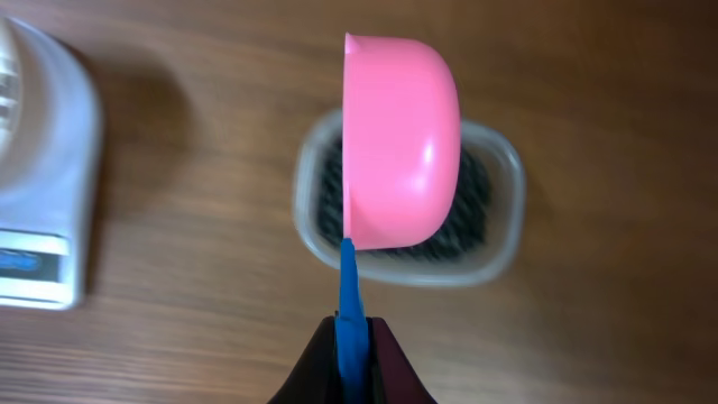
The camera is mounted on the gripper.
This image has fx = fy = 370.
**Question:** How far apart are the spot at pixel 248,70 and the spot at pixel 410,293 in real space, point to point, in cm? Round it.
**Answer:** 25 centimetres

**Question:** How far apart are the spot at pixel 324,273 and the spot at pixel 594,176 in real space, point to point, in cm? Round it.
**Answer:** 27 centimetres

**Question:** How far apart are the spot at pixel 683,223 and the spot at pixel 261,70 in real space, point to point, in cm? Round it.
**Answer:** 43 centimetres

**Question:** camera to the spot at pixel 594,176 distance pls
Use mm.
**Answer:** 350 millimetres

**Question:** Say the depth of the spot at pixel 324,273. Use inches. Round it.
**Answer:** 13 inches

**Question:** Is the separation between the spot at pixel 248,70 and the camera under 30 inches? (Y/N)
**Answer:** Y

